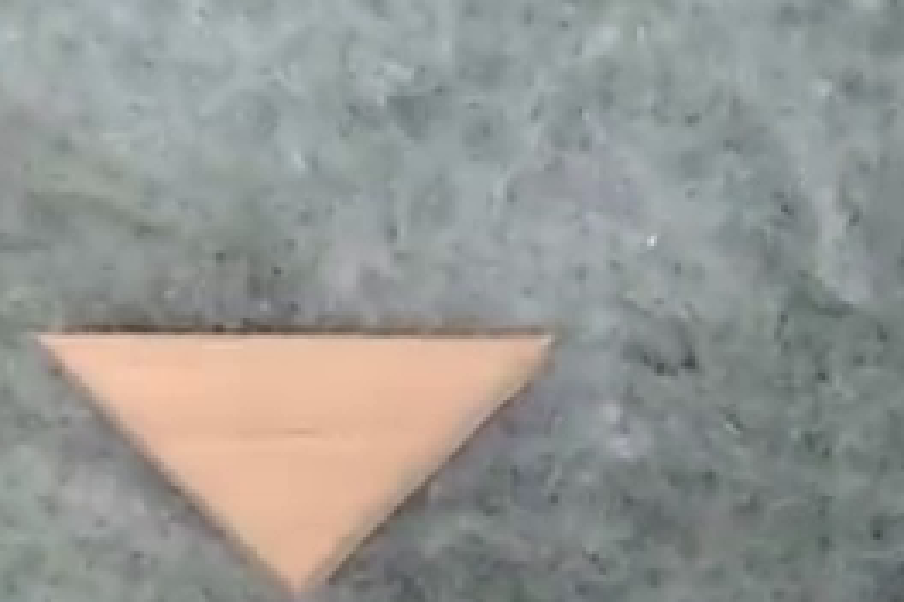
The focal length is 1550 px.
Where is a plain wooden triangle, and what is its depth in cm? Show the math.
Location: (296, 422)
Opposite edges: (296, 333), (296, 590)
Size in pixels = 590 - 333 = 257 px
Actual size ~ 2.5 cm
Distance = focal length * actual size / size in pixels = 1550 * 2.5 / 257 = 15.1 cm
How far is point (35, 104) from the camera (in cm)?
15.7
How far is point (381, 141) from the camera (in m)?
0.161
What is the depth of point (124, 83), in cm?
15.8
